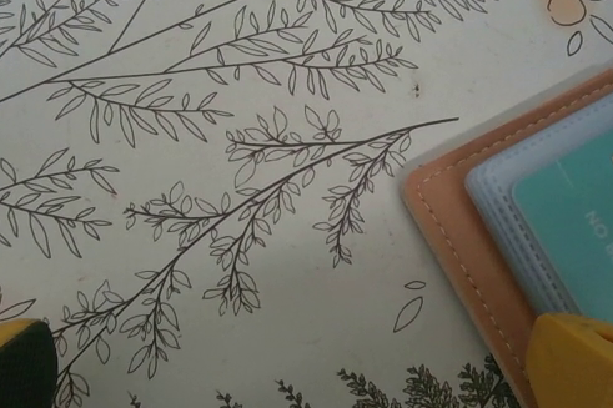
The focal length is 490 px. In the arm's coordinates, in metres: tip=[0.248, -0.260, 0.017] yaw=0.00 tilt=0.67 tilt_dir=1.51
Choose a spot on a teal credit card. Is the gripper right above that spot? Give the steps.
Teal credit card: at (602, 208)
Where the gripper would land: (287, 334)
Error right in the image ≈ 0.065 m
Error up in the image ≈ 0.024 m
Image right, in the arm's axes = (cos(yaw), sin(yaw)) = (cos(0.00), sin(0.00)) = (1.000, 0.000)
Image up, in the arm's axes = (-sin(yaw), cos(yaw)) = (0.000, 1.000)
Move = error right × image right + error up × image up = 0.065 × (1.000, 0.000) + 0.024 × (0.000, 1.000) = (0.065, 0.024) m
New position = tip + move = (0.248, -0.260) + (0.065, 0.024) = (0.313, -0.236) m
Length of the move = √(0.065² + 0.024²) = 0.069 m
Lined up (within 0.02 m)? 0.069 ≥ 0.02, so no
